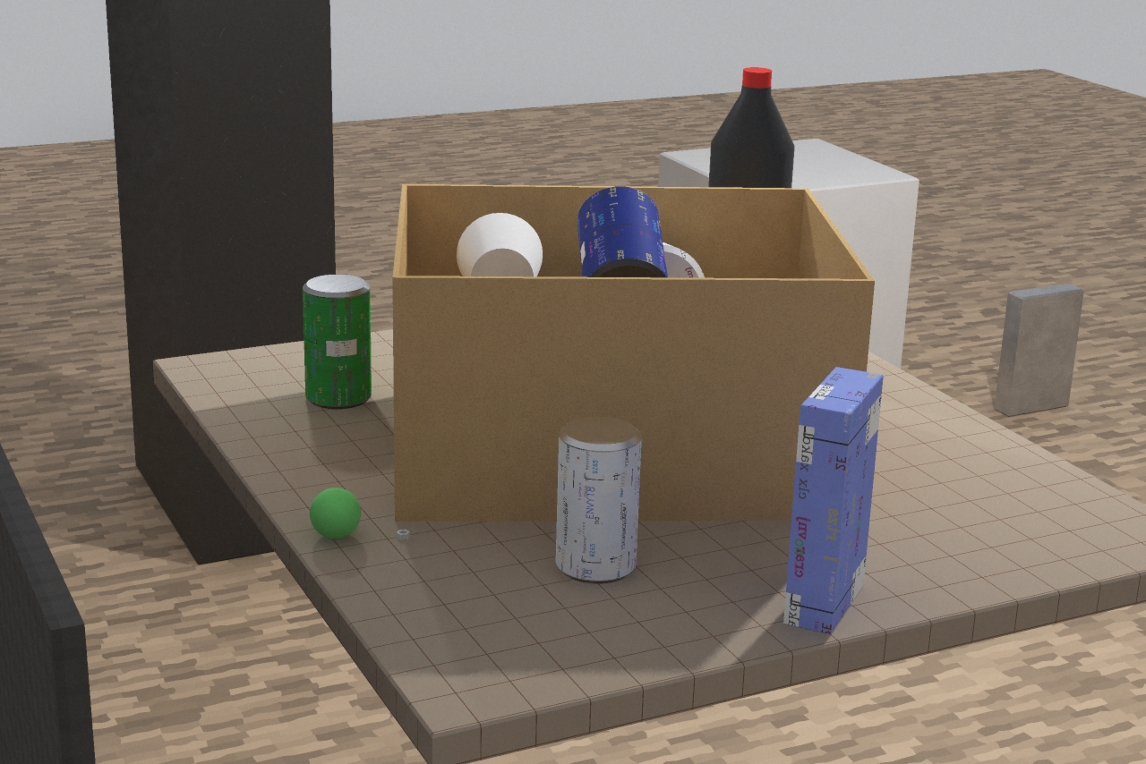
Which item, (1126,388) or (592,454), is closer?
(592,454)

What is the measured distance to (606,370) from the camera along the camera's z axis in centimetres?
151.3

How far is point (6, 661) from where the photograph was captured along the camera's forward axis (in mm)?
1307

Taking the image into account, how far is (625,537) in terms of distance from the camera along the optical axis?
1.442 meters

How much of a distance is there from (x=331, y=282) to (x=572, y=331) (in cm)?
36.8

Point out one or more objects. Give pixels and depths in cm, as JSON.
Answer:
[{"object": "can", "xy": [598, 499], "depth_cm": 142.1}, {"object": "cup", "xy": [500, 248], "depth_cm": 162.2}]

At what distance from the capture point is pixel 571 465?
142.0 centimetres

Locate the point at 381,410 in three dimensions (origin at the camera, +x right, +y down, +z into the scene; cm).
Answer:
(-19.0, 2.8, 178.9)

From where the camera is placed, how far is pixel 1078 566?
1.504 m

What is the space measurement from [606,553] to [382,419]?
0.405 meters

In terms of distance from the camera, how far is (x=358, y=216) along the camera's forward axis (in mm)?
5236

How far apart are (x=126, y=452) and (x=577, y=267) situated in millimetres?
2027

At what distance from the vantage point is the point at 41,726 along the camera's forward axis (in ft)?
3.848

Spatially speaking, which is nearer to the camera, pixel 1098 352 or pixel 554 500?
pixel 554 500

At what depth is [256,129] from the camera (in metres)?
2.917

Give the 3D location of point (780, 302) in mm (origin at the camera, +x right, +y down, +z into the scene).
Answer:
(173, -66, 1501)

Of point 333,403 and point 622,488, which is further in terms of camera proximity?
point 333,403

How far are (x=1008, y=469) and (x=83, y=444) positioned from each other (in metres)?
2.381
